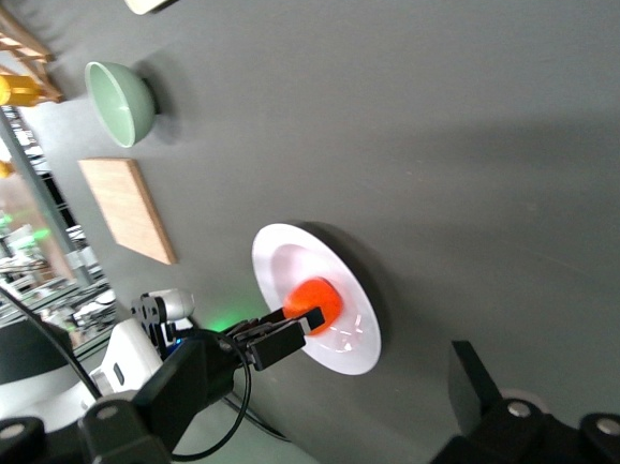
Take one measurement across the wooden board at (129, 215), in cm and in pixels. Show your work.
True span ≈ 23.7 cm
Endpoints: (106, 159), (146, 255)
Span in the image = √((146 − 106)² + (255 − 159)²) = 104 px
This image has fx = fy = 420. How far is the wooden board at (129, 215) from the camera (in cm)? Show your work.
Distance = focal length × true span / span in the image = 420 × 23.7 / 104 = 95.7 cm
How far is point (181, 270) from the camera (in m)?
0.887
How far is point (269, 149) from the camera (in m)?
0.499
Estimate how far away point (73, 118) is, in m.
0.950
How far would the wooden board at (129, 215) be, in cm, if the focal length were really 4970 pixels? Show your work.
Distance = focal length × true span / span in the image = 4970 × 23.7 / 104 = 1132.6 cm
